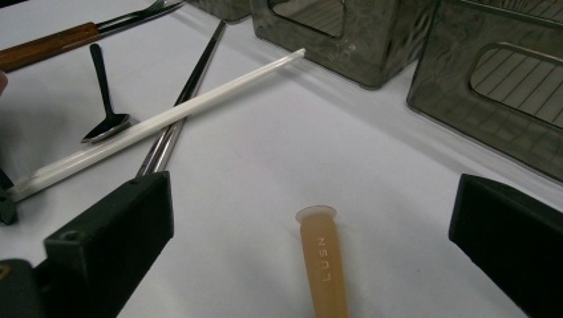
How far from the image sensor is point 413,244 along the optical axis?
0.474ft

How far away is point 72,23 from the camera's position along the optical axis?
355 millimetres

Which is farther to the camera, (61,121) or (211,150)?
(61,121)

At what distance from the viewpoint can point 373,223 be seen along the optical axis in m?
0.154

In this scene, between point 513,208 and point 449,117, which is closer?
point 513,208

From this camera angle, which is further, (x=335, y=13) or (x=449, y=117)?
(x=335, y=13)

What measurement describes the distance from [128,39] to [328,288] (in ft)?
1.082

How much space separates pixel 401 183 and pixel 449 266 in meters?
0.050

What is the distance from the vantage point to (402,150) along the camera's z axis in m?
0.184

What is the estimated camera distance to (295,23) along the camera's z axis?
0.791 ft

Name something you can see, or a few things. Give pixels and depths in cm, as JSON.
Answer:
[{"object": "tan stick-shaped piece marked LUSN", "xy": [321, 265], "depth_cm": 12.8}]

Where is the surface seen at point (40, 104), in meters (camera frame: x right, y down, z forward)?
(-0.212, -0.049, 0.252)

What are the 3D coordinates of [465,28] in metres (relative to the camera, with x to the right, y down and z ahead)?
(0.098, -0.070, 0.152)

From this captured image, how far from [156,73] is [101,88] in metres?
0.048

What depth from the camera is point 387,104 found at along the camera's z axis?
0.697 feet

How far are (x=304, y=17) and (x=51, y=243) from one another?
0.309 meters

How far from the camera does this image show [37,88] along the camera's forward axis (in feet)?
0.878

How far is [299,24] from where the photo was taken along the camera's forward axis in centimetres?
23.9
